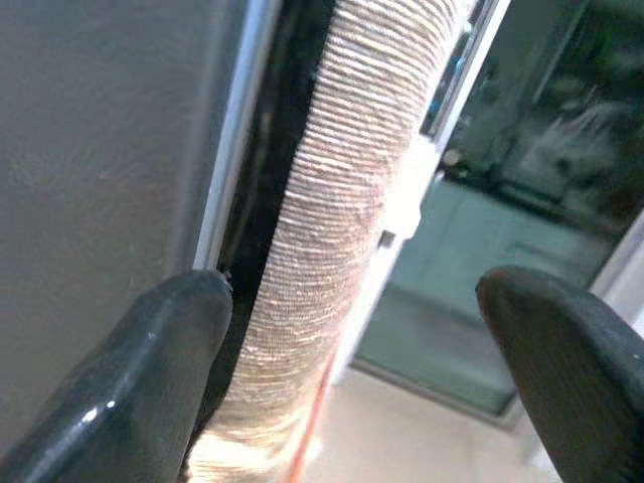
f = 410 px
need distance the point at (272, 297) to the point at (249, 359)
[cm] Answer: 2.1 cm.
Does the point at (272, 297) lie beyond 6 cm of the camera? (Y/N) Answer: Y.
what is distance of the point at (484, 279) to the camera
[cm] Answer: 10.0 cm.
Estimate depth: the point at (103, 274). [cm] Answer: 12.4 cm.
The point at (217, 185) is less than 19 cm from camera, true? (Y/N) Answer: Y.
